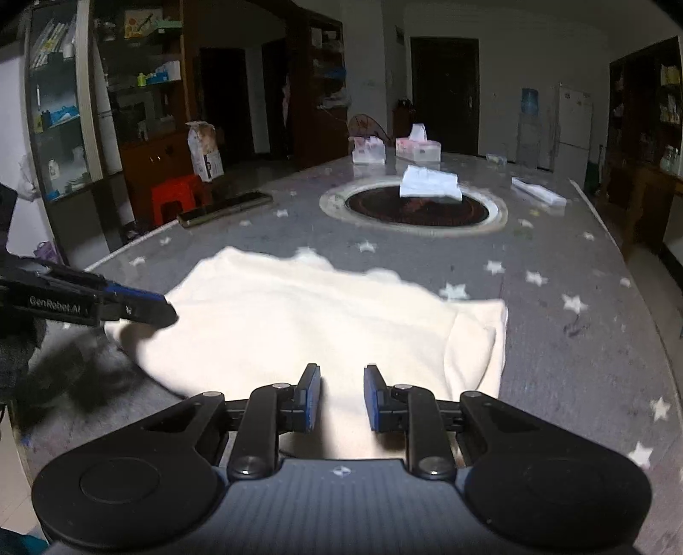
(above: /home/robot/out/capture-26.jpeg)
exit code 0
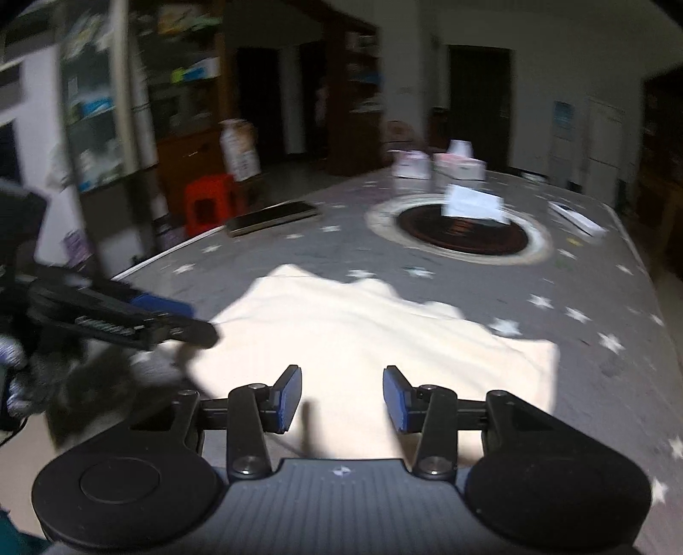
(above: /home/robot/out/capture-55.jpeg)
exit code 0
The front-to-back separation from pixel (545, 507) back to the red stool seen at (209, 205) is 1.8m.
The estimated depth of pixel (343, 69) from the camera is 3.0m.
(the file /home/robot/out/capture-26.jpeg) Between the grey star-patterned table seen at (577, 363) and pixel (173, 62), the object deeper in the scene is pixel (173, 62).
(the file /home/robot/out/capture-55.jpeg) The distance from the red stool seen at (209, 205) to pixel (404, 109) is 3.1m.
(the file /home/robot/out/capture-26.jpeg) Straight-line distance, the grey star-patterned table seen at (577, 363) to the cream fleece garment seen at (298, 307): 0.2m.
